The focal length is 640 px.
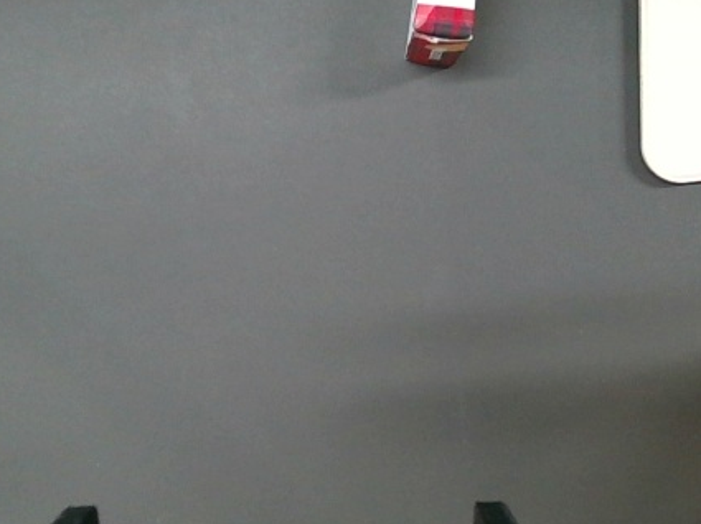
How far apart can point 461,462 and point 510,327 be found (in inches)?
5.26

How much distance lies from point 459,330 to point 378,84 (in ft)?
0.718

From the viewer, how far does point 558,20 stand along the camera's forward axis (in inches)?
20.91

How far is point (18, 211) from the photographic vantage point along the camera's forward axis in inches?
21.53

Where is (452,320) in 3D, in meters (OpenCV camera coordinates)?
(0.089, 0.052, 0.560)

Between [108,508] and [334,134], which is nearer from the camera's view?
[334,134]

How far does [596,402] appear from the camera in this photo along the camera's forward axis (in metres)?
0.572

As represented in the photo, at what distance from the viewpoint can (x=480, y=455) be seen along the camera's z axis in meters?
0.578

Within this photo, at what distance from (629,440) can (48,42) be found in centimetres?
61.0

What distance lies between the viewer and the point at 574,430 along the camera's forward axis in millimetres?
576

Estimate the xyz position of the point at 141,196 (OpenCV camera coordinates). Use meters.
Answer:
(-0.179, -0.055, 0.545)

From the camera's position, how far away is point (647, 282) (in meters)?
0.556

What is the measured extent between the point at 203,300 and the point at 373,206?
6.65 inches

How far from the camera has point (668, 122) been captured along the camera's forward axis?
0.540m

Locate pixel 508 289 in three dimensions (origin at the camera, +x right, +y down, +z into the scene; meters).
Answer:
(0.136, 0.024, 0.557)

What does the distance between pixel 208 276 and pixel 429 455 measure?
0.845ft

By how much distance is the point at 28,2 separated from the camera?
525 mm

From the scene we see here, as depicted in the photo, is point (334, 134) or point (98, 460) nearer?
point (334, 134)

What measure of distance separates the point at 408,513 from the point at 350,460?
7.6 cm

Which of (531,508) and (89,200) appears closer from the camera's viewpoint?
(89,200)

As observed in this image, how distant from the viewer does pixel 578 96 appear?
538mm
